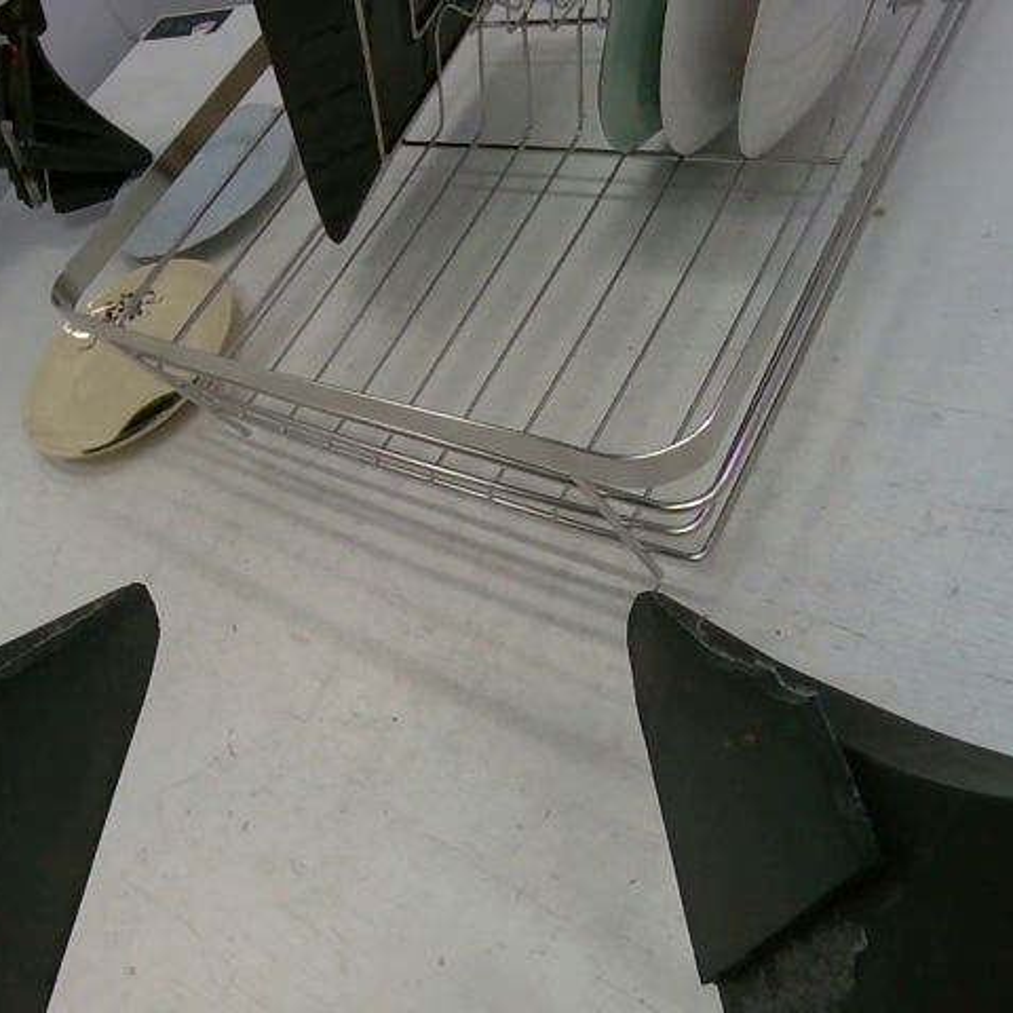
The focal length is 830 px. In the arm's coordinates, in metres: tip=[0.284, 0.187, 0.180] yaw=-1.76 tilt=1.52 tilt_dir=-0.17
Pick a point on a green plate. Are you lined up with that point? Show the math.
Green plate: at (632, 53)
Where the gripper would land if lowered vertically: (596, 837)
Gap right in the picture ≈ 0.071 m
Gap up in the picture ≈ 0.261 m
Picture right, in the arm's axes = (cos(yaw), sin(yaw)) = (cos(-1.76), sin(-1.76)) = (-0.188, -0.982)
Picture up, in the arm's axes = (-sin(yaw), cos(yaw)) = (0.982, -0.188)
Move = gap right × picture right + gap up × picture up = 0.071 × (-0.188, -0.982) + 0.261 × (0.982, -0.188) = (0.243, -0.119) m
Target = tip + move = (0.284, 0.187) + (0.243, -0.119) = (0.527, 0.068) m
Length of the move = √(0.243² + (-0.119)²) = 0.271 m
Lined up (within 0.02 m)? 0.271 ≥ 0.02, so no
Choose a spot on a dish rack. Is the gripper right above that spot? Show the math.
Dish rack: at (558, 328)
Where the gripper would land if lowered vertically: (596, 837)
Gap right in the picture ≈ 0.011 m (as if seen from straight overhead; perspective puts the point's pixel left of the landing spot)
Gap up in the picture ≈ 0.229 m
Picture right, in the arm's axes = (cos(yaw), sin(yaw)) = (cos(-1.76), sin(-1.76)) = (-0.188, -0.982)
Picture up, in the arm's axes = (-sin(yaw), cos(yaw)) = (0.982, -0.188)
Move = gap right × picture right + gap up × picture up = 0.011 × (-0.188, -0.982) + 0.229 × (0.982, -0.188) = (0.223, -0.054) m
Target = tip + move = (0.284, 0.187) + (0.223, -0.054) = (0.507, 0.133) m
Length of the move = √(0.223² + (-0.054)²) = 0.229 m
Lined up (within 0.02 m)? 0.229 ≥ 0.02, so no
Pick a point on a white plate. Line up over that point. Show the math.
White plate: at (807, 41)
Where the gripper would land if lowered vertically: (596, 837)
Gap right in the picture ≈ 0.129 m
Gap up in the picture ≈ 0.240 m
Picture right, in the arm's axes = (cos(yaw), sin(yaw)) = (cos(-1.76), sin(-1.76)) = (-0.188, -0.982)
Picture up, in the arm's axes = (-sin(yaw), cos(yaw)) = (0.982, -0.188)
Move = gap right × picture right + gap up × picture up = 0.129 × (-0.188, -0.982) + 0.240 × (0.982, -0.188) = (0.211, -0.172) m
Target = tip + move = (0.284, 0.187) + (0.211, -0.172) = (0.495, 0.015) m
Length of the move = √(0.211² + (-0.172)²) = 0.272 m
Lined up already (within 0.02 m)? 0.272 ≥ 0.02, so no
